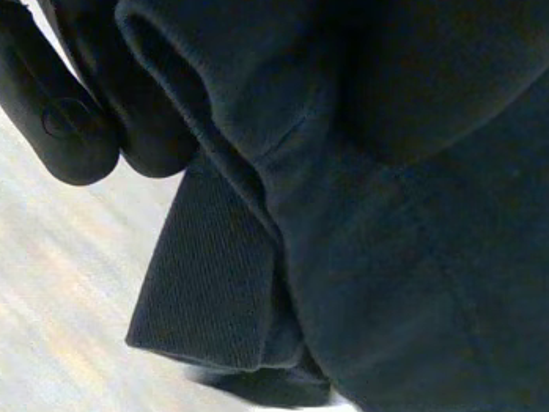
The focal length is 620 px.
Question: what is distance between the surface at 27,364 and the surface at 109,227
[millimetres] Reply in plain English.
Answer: Estimated: 136 mm.

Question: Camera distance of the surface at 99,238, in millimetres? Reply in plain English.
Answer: It's 526 mm away.

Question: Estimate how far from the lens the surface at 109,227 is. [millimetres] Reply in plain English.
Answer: The camera is 527 mm from the surface at 109,227.

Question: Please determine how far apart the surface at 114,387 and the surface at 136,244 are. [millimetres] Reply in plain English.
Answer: Around 128 mm.

